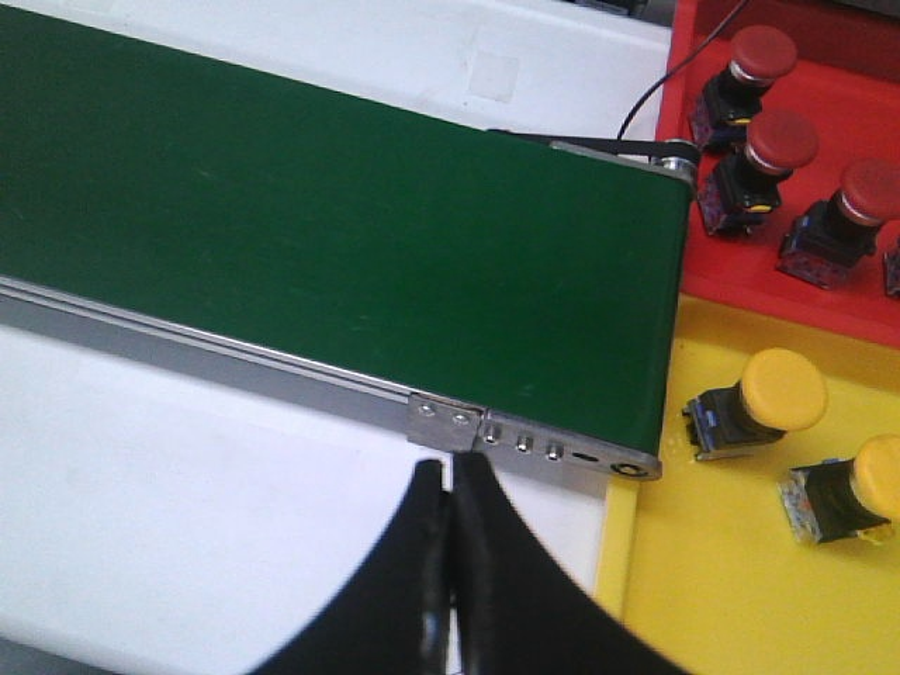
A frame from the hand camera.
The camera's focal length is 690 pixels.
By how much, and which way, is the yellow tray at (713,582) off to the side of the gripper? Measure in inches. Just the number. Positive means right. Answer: 5.0
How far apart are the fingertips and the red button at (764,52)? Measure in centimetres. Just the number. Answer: 37.7
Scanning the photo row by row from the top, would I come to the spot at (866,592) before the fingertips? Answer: no
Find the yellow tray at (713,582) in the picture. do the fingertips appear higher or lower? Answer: higher
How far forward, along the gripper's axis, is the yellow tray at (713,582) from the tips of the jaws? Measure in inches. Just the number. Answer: 7.0
